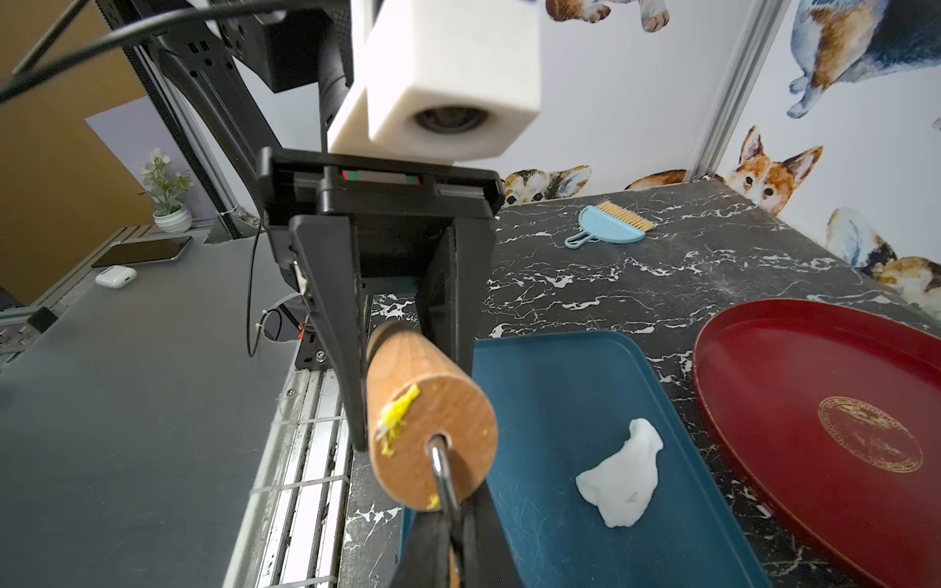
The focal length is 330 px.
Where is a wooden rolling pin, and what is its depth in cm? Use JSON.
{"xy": [426, 399], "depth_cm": 7.7}
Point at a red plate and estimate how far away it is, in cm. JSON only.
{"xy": [818, 380], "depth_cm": 35.8}
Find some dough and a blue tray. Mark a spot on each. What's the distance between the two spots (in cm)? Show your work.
Dough: pixel (619, 484), depth ≈ 28.7 cm
Blue tray: pixel (566, 386), depth ≈ 37.5 cm
Gap in the image plane ≈ 6.0 cm
Depth gap = 37.5 - 28.7 = 8.8 cm
Distance = sqrt(gap in the image plane^2 + depth gap^2) = sqrt(6.0^2 + 8.8^2) = 10.7 cm
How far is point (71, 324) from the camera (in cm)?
52.5
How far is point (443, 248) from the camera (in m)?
0.15
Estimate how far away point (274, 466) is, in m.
0.34
